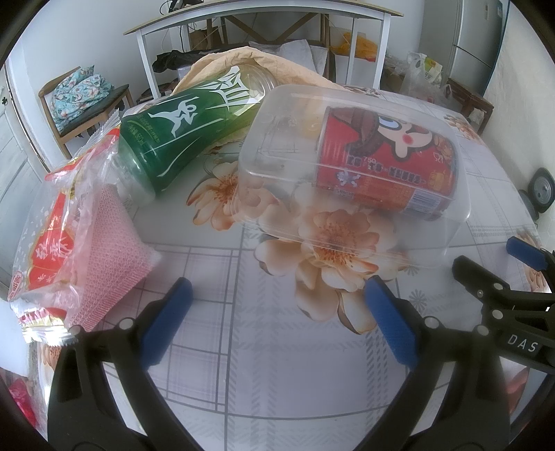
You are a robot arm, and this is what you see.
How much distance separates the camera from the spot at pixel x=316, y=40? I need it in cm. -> 115.5
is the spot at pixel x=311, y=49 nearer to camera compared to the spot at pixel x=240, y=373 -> Nope.
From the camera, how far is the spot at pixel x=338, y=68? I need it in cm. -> 136.2
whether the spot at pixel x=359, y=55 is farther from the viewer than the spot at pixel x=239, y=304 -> Yep.
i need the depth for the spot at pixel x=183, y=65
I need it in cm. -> 83.3
